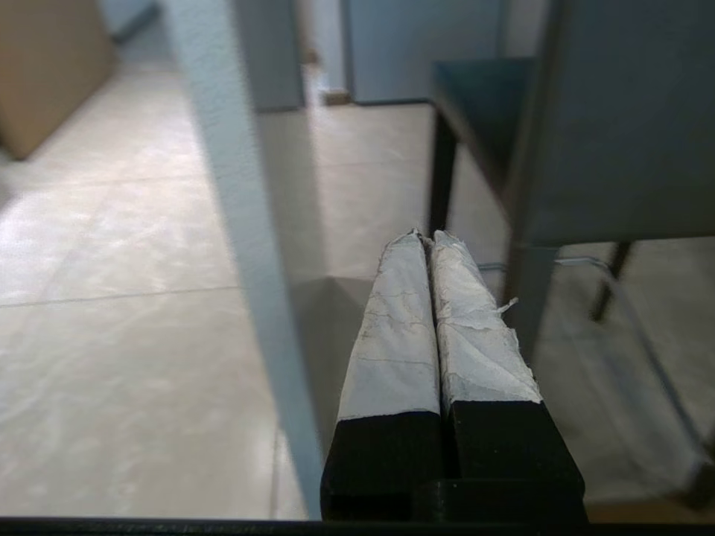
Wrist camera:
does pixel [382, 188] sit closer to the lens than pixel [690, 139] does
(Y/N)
N

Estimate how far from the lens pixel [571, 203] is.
Approximately 379 mm.

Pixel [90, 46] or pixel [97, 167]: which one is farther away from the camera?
Pixel [90, 46], I'd say.

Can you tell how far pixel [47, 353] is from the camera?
Around 1040 mm.

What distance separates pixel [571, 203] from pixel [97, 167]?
My estimate is 1722 mm.

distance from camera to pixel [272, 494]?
The camera is 780 mm from pixel [272, 494].

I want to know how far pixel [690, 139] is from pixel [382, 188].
About 1178 mm.

